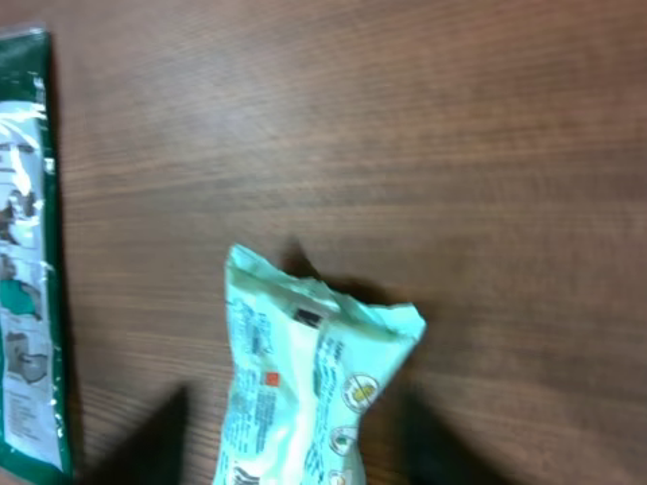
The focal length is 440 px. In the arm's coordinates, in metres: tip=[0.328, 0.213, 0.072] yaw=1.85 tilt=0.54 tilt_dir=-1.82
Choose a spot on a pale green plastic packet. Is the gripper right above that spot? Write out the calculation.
Pale green plastic packet: at (321, 345)
Spot straight below the gripper: (382, 316)
Gap right in the image ≈ -0.015 m
Gap up in the image ≈ -0.007 m
Image right, in the arm's axes = (cos(yaw), sin(yaw)) = (cos(1.85), sin(1.85)) = (-0.276, 0.961)
Image up, in the arm's axes = (-sin(yaw), cos(yaw)) = (-0.961, -0.276)
Move = gap right × image right + gap up × image up = -0.015 × (-0.276, 0.961) + (-0.007) × (-0.961, -0.276) = (0.011, -0.012) m
New position = tip + move = (0.328, 0.213) + (0.011, -0.012) = (0.339, 0.201) m
Distance to move = √(0.011² + (-0.012)²) = 0.016 m
Lined up (within 0.02 m)? 0.016 < 0.02, so yes
